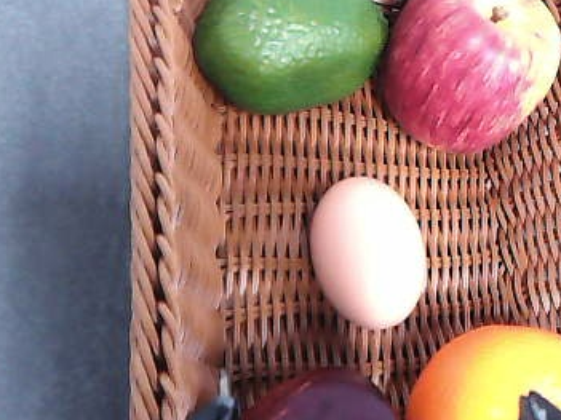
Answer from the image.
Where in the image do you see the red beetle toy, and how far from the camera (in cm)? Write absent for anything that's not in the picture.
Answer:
absent
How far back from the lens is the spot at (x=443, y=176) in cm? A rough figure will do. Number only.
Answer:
33
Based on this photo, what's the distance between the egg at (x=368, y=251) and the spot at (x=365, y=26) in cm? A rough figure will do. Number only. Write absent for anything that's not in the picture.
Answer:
9
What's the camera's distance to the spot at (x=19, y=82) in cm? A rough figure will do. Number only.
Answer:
31
